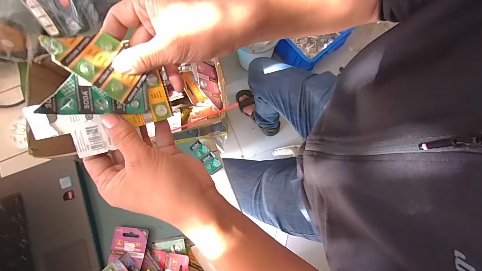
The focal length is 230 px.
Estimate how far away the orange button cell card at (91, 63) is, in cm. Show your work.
Opposite edges: (40, 35), (134, 93)
Real size ≈ 9.8 cm
Size in pixels = √((134 − 40)² + (93 − 35)²) = 110 px
Distance = focal length × real size ÷ size in pixels = 230 × 9.8 ÷ 110 = 20.5 cm
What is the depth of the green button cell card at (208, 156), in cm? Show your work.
Opposite edges: (193, 142), (218, 170)
Real size ≈ 5.8 cm
Size in pixels = √((218 − 193)² + (170 − 142)²) = 38 px
Distance = focal length × real size ÷ size in pixels = 230 × 5.8 ÷ 38 = 35.1 cm
